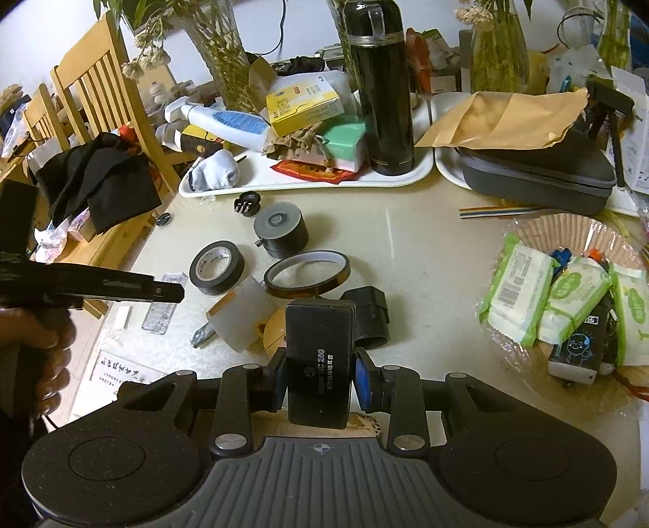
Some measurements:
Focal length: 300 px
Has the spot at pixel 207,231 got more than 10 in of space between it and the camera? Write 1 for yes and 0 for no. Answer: 1
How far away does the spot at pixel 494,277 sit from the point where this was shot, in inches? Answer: 10.0 in
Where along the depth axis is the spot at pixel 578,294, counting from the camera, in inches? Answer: 7.8 in
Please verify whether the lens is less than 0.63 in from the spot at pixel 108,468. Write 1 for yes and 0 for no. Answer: 0
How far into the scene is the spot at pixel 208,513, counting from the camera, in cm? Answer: 3.6 cm
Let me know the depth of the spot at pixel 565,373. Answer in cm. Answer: 18.7 cm
